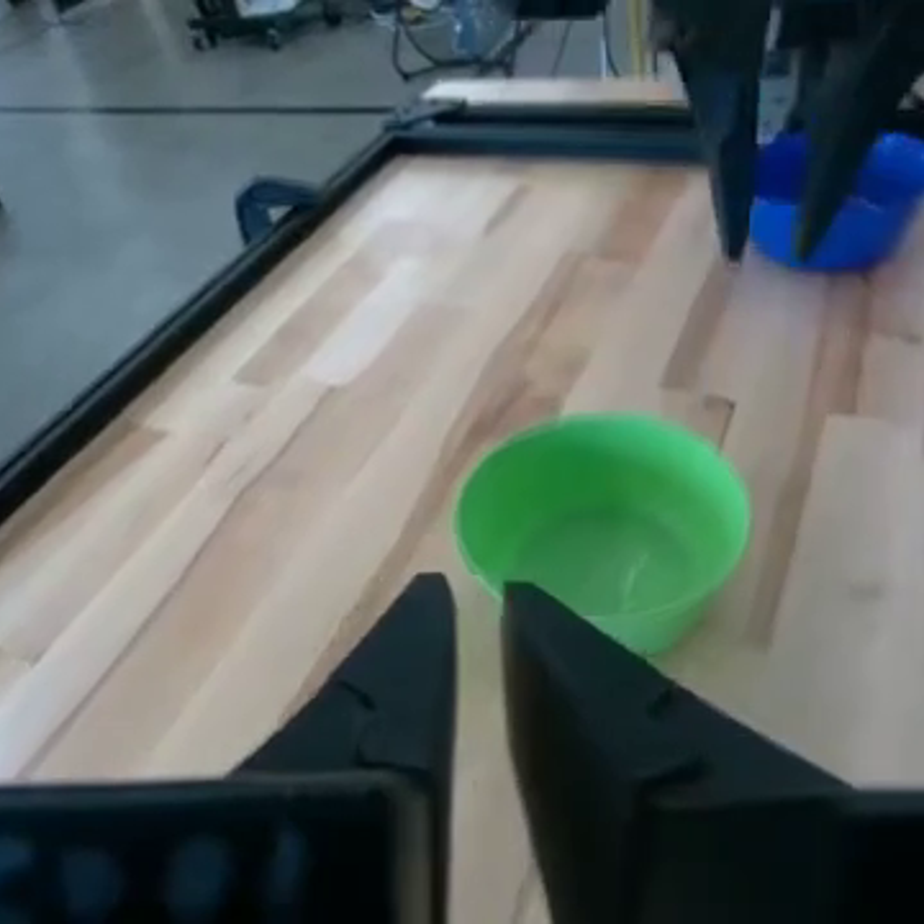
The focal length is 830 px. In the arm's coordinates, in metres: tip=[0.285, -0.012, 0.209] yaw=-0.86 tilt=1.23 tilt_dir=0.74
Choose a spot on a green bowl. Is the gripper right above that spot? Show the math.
Green bowl: pixel (609, 535)
Spot straight below the gripper: below the picture
Error right in the picture: about 0.065 m
Error up in the picture: about 0.207 m
Picture right, in the arm's axes = (cos(yaw), sin(yaw)) = (cos(-0.86), sin(-0.86)) = (0.652, -0.758)
Picture up, in the arm's axes = (-sin(yaw), cos(yaw)) = (0.758, 0.652)
Move = error right * picture right + error up * picture up = 0.065 * (0.652, -0.758) + 0.207 * (0.758, 0.652) = (0.199, 0.086) m
Goal = tip + move = (0.285, -0.012) + (0.199, 0.086) = (0.484, 0.074) m
Distance to move = sqrt(0.199^2 + 0.086^2) = 0.217 m
Lined up (within 0.02 m)? 0.217 >= 0.02, so no
